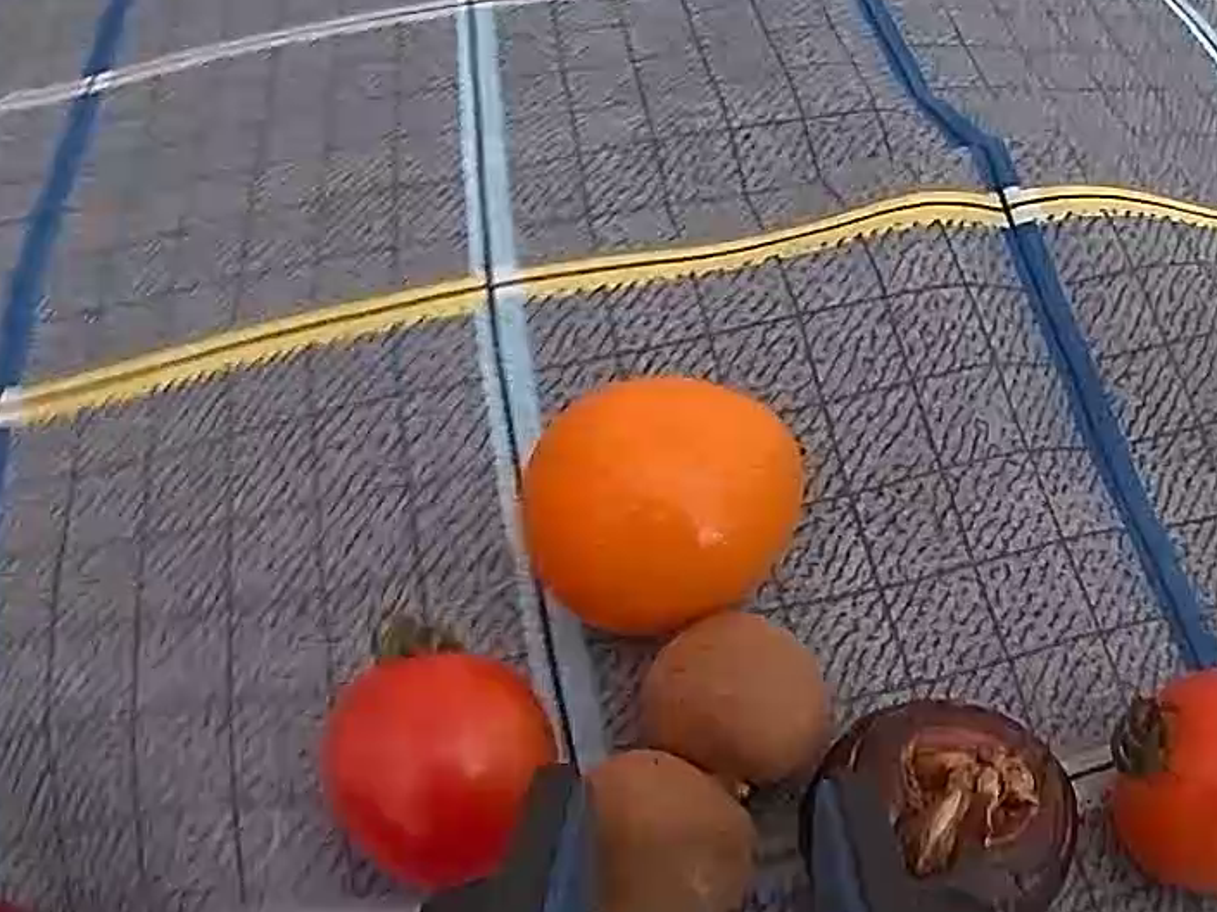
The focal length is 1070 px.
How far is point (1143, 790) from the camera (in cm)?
13.6
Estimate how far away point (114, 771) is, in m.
0.145
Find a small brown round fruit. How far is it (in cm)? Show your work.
Location: (736, 693)
Endpoints: (657, 654), (824, 744)
Size in the image = sqrt((824 - 657)**2 + (744 - 654)**2) = 190 px
Actual size ~ 2.5 cm
Depth = focal length * actual size / size in the image = 1070 * 2.5 / 190 = 14.1 cm
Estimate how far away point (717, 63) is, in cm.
23.4
